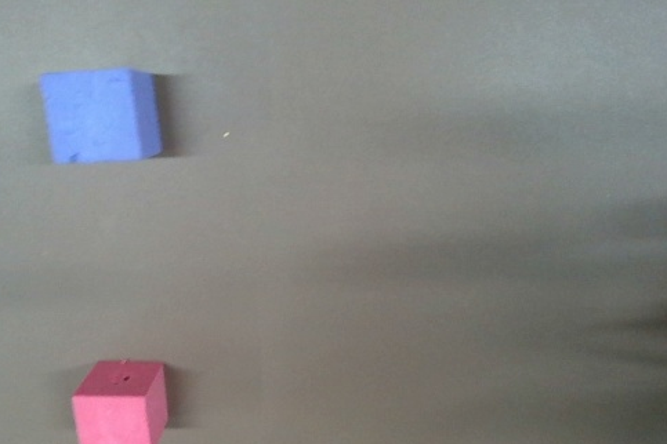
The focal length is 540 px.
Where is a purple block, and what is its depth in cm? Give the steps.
Pixel: (101, 111)
Edges: (47, 119), (156, 111)
Size in pixels = √((156 − 47)² + (119 − 111)²) = 109 px
Actual size ≈ 7.5 cm
Distance = focal length × actual size ÷ size in pixels = 540 × 7.5 ÷ 109 = 37.2 cm
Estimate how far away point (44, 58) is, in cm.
39.7
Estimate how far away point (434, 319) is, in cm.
45.4
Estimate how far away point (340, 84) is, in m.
0.396
